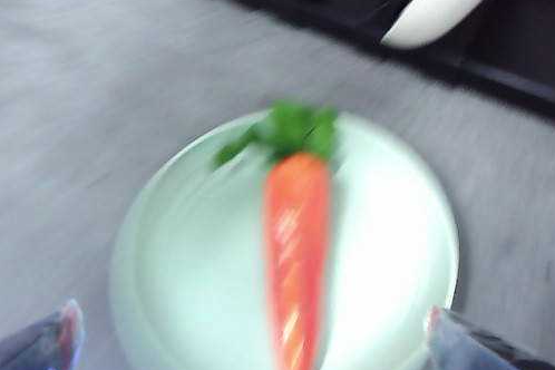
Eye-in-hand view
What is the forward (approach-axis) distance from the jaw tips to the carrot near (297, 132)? 19.9 cm
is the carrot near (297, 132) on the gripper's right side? yes
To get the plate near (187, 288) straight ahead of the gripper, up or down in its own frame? down
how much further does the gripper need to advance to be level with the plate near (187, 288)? 17.2 cm
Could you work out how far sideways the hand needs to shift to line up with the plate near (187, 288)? 4.4 cm left
